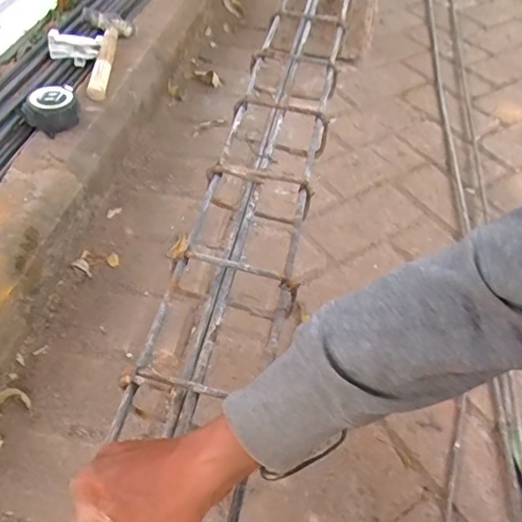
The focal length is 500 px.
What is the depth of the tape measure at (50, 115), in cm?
74.5
